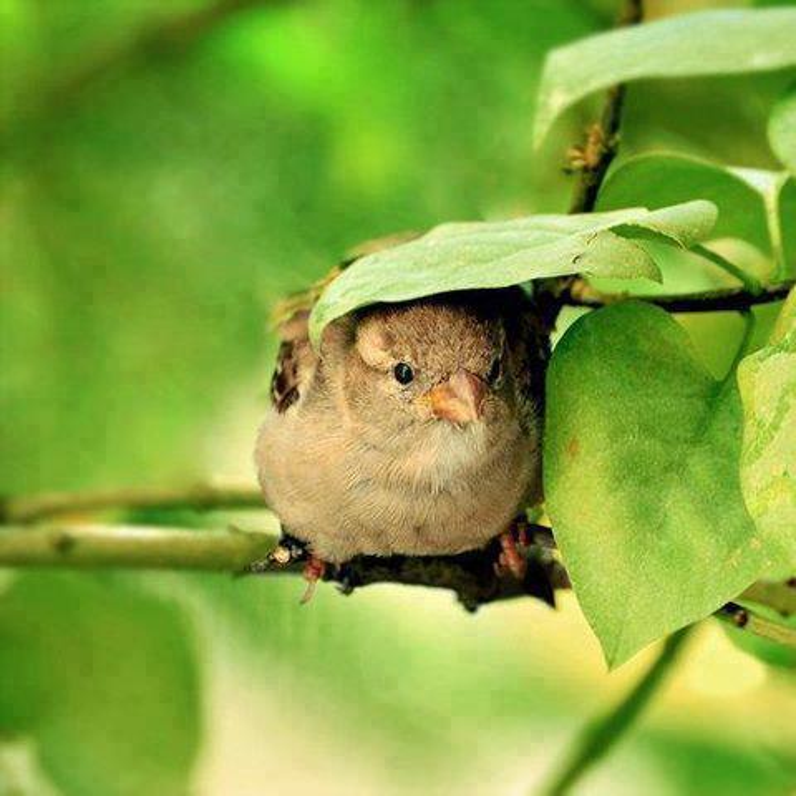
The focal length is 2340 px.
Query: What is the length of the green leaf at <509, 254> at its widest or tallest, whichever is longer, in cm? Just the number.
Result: 8.5
